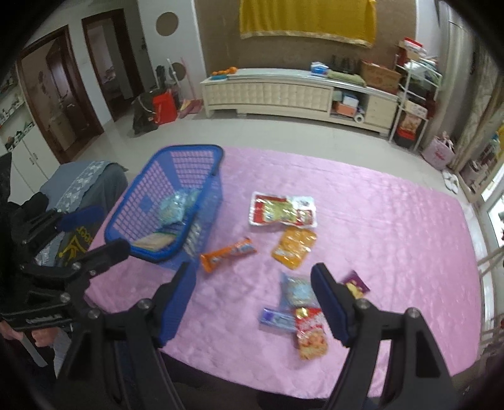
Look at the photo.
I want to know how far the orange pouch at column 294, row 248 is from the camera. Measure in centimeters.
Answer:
That's 36.4 cm.
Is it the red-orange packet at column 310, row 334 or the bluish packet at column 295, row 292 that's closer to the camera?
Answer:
The red-orange packet.
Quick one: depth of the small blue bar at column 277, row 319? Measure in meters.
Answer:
Looks like 0.278 m.
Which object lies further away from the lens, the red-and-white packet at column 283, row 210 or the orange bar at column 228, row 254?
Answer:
The more distant is the red-and-white packet.
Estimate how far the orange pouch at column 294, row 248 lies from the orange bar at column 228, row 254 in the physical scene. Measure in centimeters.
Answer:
They're about 12.6 cm apart.
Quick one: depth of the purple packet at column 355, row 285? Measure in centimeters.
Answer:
Its depth is about 30.5 cm.
